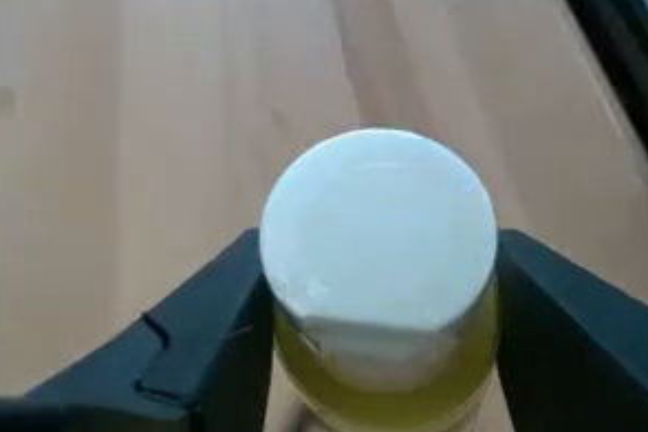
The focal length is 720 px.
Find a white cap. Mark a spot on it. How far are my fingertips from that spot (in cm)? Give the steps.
Where the fingertips would meet: pixel (379, 262), depth ≈ 11.0 cm
White cap: pixel (378, 241), depth ≈ 8.1 cm
Forward = object depth - fingertip depth = 8.1 - 11.0 = -2.9 cm
Right of the fingertips ≈ -0.3 cm
Down from the fingertips ≈ -0.7 cm
Total distance = sqrt(forward^2 + right^2 + down^2) = sqrt((-2.9)^2 + (-0.3)^2 + (-0.7)^2) = 3.0 cm
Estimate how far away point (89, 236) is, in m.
0.255
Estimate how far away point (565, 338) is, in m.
0.076
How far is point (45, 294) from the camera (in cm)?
24.3
